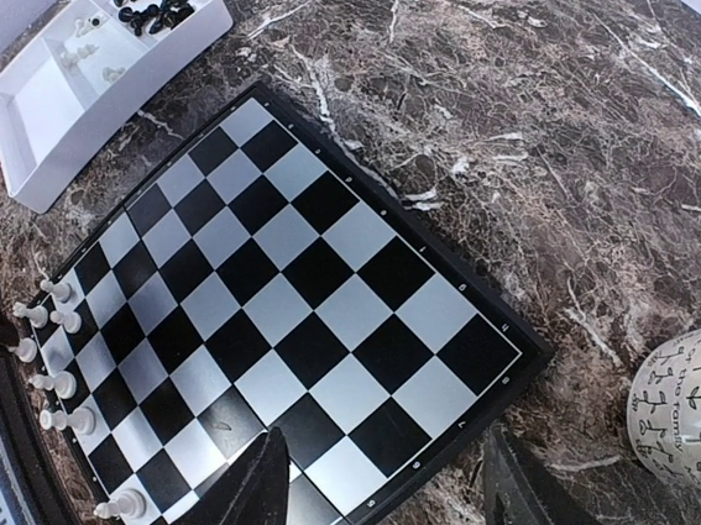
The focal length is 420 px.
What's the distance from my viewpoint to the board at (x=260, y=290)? 0.239 metres.
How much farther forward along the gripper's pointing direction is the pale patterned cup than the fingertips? 0.027 metres.
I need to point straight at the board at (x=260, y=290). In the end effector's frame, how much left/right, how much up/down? 0.073 metres to the left and 0.043 metres down.
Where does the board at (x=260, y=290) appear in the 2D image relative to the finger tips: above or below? Above.
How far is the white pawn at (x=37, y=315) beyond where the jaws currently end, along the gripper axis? 0.133 metres.
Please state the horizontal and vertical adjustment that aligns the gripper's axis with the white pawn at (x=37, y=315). 0.265 metres to the left and 0.071 metres down.
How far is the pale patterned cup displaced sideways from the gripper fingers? 0.127 metres to the right.
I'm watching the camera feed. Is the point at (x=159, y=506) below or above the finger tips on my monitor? Below.
